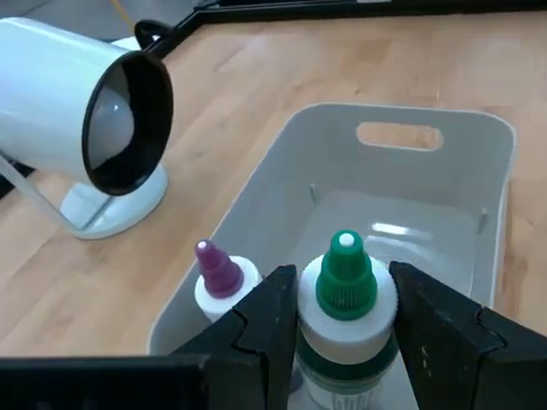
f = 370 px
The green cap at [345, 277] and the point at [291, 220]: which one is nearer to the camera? The green cap at [345, 277].
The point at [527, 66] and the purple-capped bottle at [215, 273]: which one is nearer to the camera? The purple-capped bottle at [215, 273].
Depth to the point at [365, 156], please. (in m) Approx. 0.269 meters.
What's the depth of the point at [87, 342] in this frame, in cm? Approx. 26.9 centimeters.
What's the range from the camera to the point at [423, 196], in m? Approx. 0.270 meters.
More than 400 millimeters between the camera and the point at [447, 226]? No.
